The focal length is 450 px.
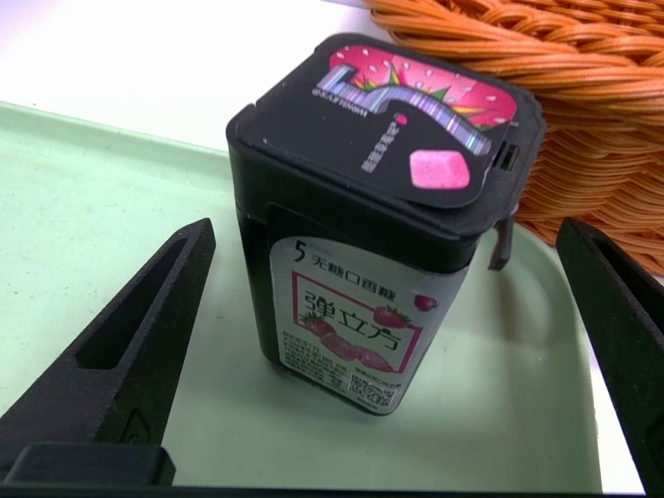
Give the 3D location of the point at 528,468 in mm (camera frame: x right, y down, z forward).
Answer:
(52, 58, 115)

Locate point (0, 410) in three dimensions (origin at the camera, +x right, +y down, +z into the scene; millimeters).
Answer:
(-86, 42, 118)

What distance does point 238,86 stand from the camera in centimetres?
21.7

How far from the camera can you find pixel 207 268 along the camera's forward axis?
11.5 cm

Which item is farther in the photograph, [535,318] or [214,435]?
[535,318]

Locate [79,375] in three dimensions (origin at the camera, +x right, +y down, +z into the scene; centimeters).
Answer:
(-4.0, 2.0, 7.1)

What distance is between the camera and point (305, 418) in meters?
0.121

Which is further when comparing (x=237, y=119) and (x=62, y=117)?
(x=62, y=117)

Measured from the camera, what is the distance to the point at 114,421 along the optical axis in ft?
0.221

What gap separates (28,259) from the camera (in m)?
0.146

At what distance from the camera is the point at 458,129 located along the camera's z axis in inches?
2.74

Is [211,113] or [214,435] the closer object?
[214,435]

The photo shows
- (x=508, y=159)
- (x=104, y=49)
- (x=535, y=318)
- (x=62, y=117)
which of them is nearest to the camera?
(x=508, y=159)

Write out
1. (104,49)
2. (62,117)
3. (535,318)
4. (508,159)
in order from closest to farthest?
1. (508,159)
2. (535,318)
3. (62,117)
4. (104,49)

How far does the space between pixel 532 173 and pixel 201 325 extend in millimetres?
107

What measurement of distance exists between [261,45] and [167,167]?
0.108 metres

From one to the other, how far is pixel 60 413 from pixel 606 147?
0.119 m

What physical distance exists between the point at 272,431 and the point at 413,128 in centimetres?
8.7

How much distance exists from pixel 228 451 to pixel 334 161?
8.6cm

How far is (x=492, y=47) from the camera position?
3.21 inches

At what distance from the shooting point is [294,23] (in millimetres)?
260

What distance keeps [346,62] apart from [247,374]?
0.287 feet

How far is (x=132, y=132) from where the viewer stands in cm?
17.3
